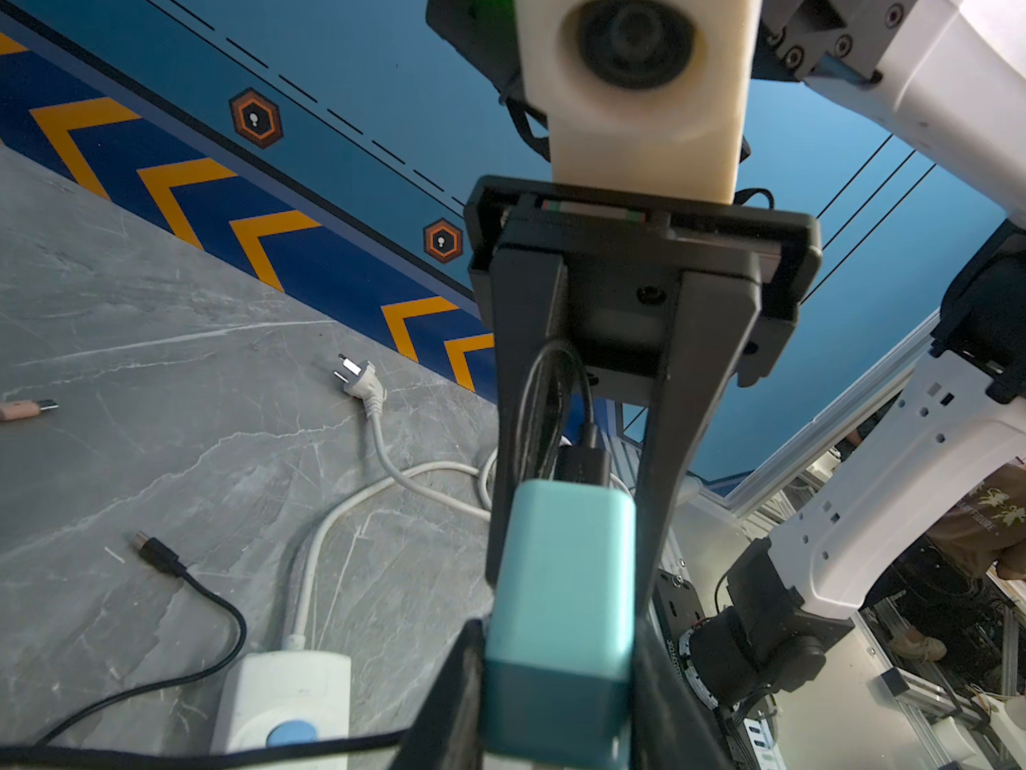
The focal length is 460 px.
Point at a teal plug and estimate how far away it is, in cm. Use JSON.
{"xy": [561, 619], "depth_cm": 8.4}
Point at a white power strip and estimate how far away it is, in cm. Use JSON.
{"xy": [285, 690], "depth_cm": 21.6}
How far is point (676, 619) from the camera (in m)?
0.477
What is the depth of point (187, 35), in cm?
40.3
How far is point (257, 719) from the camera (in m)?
0.203
